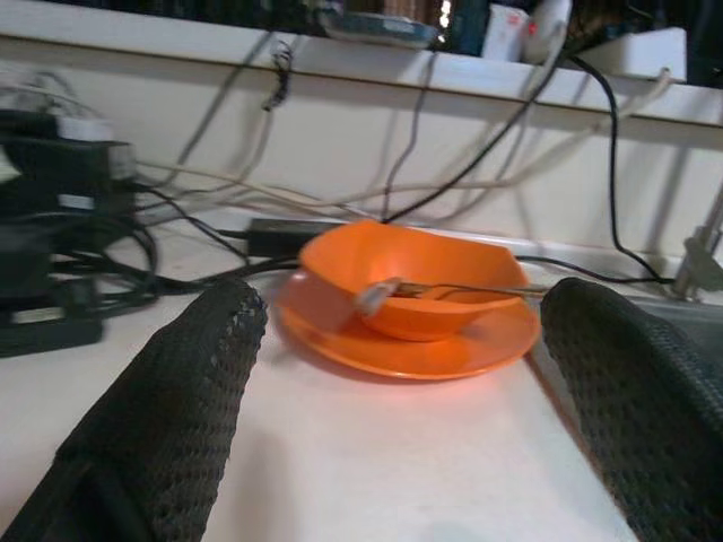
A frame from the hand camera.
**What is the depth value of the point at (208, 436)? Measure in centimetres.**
7.0

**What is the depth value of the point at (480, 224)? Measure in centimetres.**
59.1

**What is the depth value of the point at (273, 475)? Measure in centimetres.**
23.3

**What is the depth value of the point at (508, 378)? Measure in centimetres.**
34.8

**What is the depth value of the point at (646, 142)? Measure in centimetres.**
55.4

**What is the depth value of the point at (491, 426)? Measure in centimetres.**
29.1

